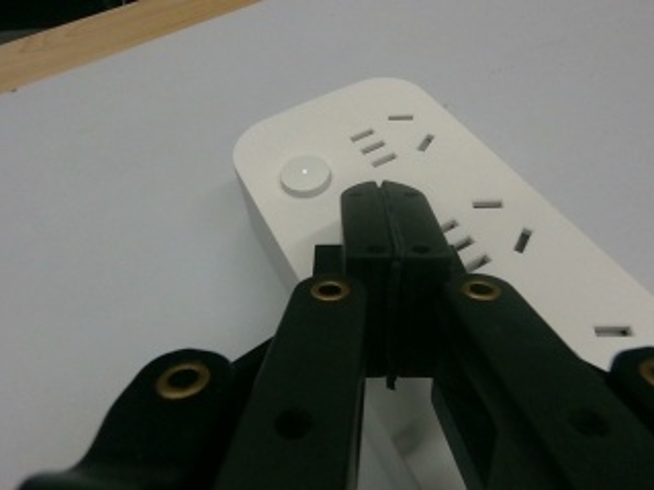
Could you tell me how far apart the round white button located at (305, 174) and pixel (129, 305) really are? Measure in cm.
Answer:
~7.5 centimetres
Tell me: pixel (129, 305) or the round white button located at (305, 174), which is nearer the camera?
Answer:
The round white button located at (305, 174) is nearer.
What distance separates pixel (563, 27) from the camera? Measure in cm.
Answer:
The depth is 21.8 centimetres.
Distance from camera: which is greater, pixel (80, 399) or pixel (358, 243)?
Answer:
Pixel (80, 399) is more distant.
